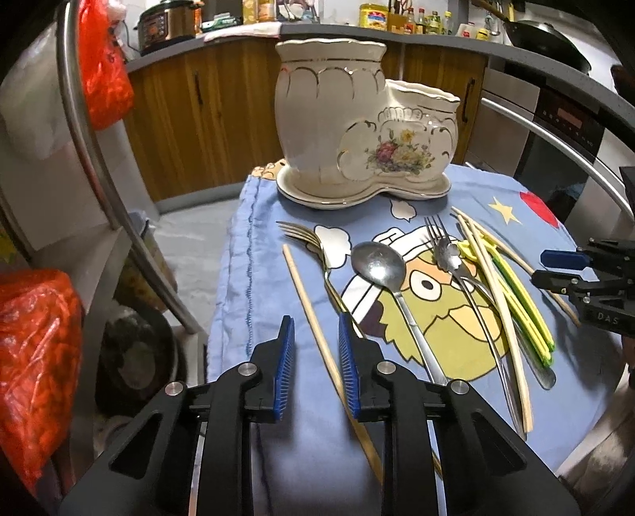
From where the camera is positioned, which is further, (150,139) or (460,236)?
(150,139)

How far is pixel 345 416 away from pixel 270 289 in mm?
95

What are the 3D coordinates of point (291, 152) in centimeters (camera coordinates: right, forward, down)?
(-2.1, 18.3, -8.9)

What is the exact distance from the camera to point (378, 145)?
173mm

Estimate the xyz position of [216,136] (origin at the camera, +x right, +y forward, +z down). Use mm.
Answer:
(-423, 861, -524)

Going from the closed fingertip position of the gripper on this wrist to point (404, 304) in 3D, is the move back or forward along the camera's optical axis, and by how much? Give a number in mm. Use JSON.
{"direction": "forward", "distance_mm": 28}

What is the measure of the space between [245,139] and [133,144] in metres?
0.528

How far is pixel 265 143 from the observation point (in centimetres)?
94.8

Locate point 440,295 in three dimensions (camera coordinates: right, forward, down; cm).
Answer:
(9.0, 16.4, 2.4)

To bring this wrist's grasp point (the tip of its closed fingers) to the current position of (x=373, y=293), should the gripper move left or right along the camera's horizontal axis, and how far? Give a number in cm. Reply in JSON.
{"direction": "right", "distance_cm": 3.9}

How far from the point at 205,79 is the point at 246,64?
166 millimetres

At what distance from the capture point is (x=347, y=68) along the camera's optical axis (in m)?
0.124

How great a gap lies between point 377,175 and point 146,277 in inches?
16.97

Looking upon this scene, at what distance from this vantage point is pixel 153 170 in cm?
87.5

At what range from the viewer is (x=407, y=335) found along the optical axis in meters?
0.145

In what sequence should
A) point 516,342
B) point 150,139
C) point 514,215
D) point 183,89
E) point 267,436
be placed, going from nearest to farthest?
1. point 267,436
2. point 516,342
3. point 514,215
4. point 183,89
5. point 150,139

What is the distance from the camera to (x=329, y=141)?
16.0cm

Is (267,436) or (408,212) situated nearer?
(267,436)

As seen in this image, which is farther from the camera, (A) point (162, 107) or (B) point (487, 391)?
(A) point (162, 107)

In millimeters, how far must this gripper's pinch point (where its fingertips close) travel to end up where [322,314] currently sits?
23

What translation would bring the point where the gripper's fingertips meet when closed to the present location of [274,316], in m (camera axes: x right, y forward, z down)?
(-0.028, 0.020, -0.001)

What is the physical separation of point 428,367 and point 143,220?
769 mm

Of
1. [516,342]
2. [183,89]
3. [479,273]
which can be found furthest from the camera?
[183,89]

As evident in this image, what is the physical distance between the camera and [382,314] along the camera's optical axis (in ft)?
0.511

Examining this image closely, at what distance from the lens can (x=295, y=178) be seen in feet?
0.707

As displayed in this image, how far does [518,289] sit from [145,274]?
21.28 inches

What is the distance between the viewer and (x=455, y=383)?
2.55 inches
